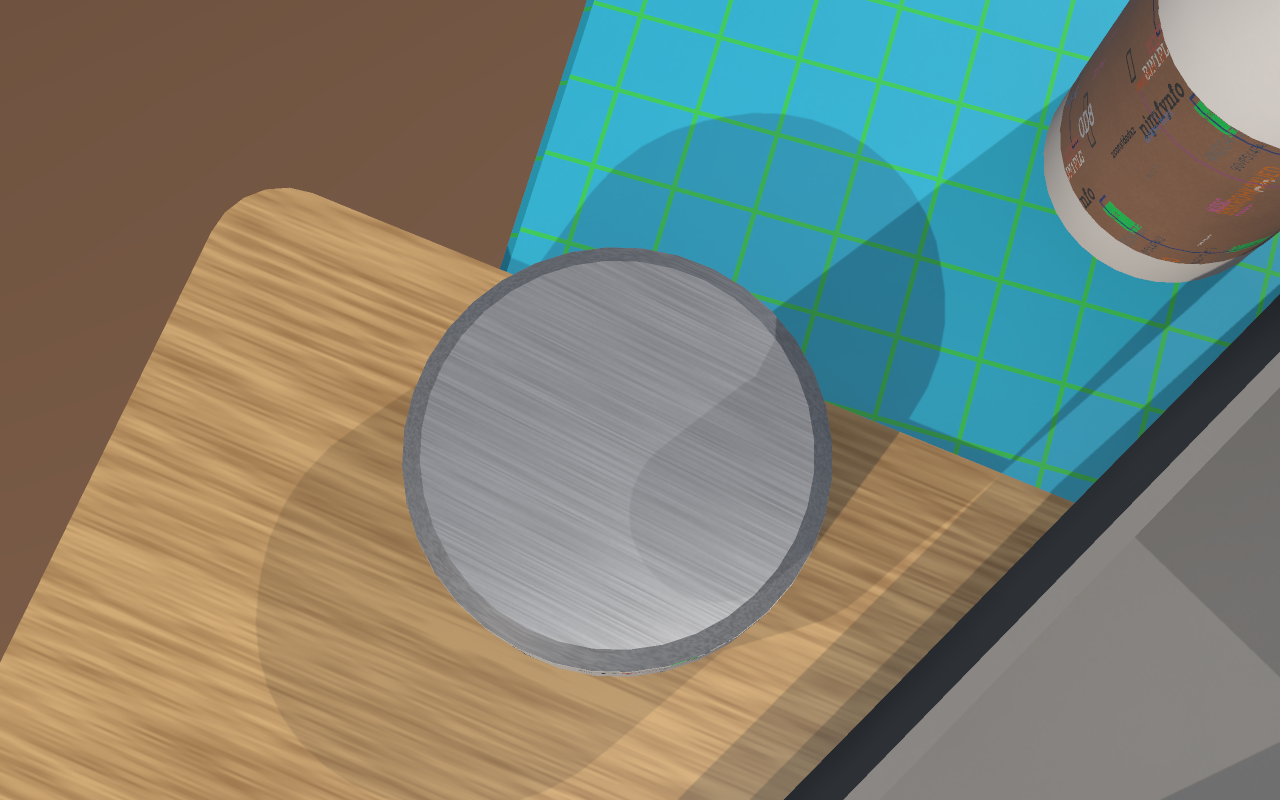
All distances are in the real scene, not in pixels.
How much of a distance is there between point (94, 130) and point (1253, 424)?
1031mm

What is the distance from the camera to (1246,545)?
0.347 metres

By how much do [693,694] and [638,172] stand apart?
0.117m

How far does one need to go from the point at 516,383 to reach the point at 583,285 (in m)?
0.024

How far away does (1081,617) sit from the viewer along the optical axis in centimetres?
34.4

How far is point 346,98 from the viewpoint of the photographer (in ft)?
3.984

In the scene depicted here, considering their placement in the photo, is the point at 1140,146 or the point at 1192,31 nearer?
the point at 1192,31

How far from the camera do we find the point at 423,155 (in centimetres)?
120.6

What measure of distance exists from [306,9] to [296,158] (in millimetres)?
118

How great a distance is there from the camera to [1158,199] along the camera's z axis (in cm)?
32.4

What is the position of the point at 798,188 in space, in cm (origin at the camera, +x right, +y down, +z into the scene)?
(3.6, -4.8, 36.9)

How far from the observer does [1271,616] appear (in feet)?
1.129

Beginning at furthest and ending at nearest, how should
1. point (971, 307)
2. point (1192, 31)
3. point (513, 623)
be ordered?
point (971, 307)
point (513, 623)
point (1192, 31)

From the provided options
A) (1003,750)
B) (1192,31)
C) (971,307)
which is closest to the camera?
(1192,31)

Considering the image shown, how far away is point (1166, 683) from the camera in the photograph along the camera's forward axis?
0.341 metres

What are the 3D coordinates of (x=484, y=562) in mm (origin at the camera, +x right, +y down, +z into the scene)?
(-30, 31, 314)

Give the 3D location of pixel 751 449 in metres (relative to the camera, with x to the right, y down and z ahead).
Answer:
(0.022, 0.010, 0.318)

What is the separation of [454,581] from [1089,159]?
0.156m

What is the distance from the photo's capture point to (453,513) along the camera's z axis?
316 millimetres

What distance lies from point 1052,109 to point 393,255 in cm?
15.3

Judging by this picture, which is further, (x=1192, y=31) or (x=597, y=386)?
(x=597, y=386)

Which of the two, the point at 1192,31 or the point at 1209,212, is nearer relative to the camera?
the point at 1192,31

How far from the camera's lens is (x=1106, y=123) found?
324 millimetres
